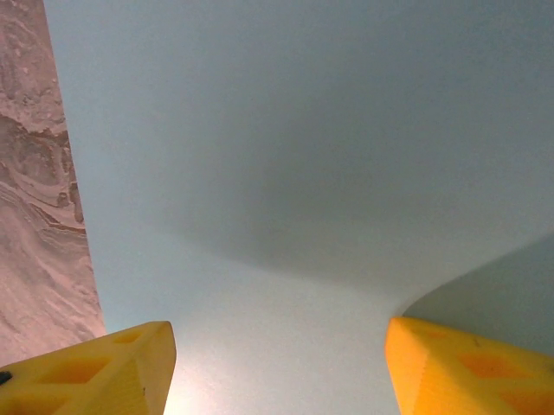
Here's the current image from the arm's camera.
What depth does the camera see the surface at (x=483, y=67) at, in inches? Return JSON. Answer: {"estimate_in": 2.6}
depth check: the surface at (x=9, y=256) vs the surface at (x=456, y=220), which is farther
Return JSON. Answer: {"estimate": "surface at (x=9, y=256)"}
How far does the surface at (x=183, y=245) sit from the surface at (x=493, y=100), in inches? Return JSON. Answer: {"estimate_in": 4.0}
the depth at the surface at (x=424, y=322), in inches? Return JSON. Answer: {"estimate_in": 3.3}
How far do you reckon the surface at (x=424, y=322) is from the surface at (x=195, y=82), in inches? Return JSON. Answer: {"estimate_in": 3.6}
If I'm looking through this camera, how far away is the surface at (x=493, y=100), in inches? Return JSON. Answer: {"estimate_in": 2.7}
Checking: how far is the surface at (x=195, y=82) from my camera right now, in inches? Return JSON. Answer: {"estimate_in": 3.9}
